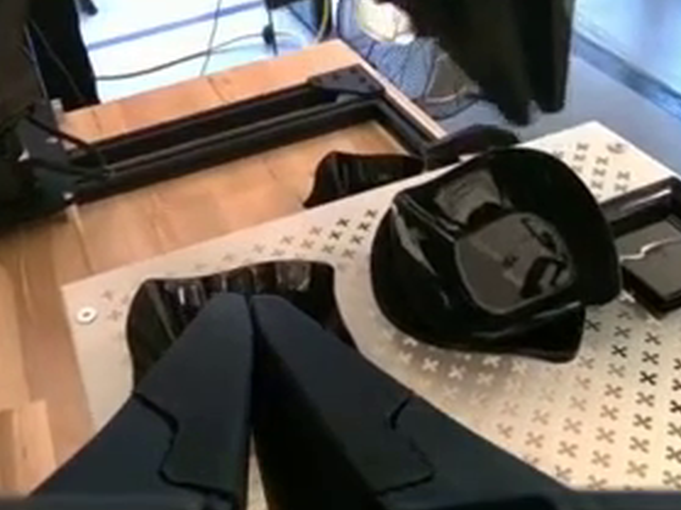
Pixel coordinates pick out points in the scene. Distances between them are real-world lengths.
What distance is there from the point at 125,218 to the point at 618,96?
206.5cm

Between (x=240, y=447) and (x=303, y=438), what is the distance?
0.036ft

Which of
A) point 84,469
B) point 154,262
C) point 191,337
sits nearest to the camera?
point 84,469

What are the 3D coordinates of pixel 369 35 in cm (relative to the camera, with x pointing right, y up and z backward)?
(7.9, 62.9, -227.9)

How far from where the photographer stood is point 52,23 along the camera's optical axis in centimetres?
104.6

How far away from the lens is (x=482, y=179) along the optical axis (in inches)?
14.26

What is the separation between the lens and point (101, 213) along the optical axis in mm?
699

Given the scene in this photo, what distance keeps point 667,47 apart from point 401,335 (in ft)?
8.483

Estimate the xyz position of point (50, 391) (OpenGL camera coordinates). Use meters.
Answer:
(-0.205, -0.098, -0.542)

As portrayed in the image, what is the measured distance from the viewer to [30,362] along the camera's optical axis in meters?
0.565

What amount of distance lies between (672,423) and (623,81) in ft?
7.811

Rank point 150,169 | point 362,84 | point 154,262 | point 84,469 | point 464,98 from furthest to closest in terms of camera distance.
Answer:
point 464,98 > point 362,84 > point 150,169 > point 154,262 > point 84,469

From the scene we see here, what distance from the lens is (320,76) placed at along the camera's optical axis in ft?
2.710

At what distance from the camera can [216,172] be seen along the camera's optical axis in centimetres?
73.7

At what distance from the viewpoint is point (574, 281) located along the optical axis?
34.3 centimetres

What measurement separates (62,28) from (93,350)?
837 mm

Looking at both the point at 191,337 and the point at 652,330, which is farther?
the point at 652,330

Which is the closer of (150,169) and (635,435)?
(635,435)

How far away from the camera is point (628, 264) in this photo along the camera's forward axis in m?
0.383

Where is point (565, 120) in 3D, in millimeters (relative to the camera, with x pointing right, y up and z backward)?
(621, 387, -2385)

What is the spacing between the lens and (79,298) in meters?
0.388

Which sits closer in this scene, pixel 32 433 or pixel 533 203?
pixel 533 203

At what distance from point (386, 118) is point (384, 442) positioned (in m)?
0.722
